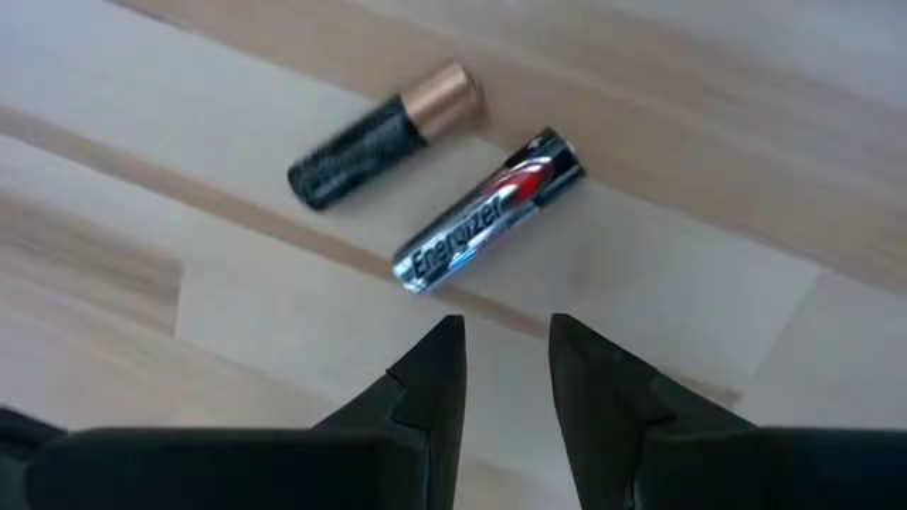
(1) what vertical direction in the picture gets the gripper away from the coppery battery @ (435, 105), down or up?
Solution: down
(2) Should the gripper move right or left so that it ends up farther from the coppery battery @ (435, 105)?
Solution: right
(3) I need the gripper to get away from the black-and-silver battery @ (540, 170). In the image, should it go down or up?
Solution: down
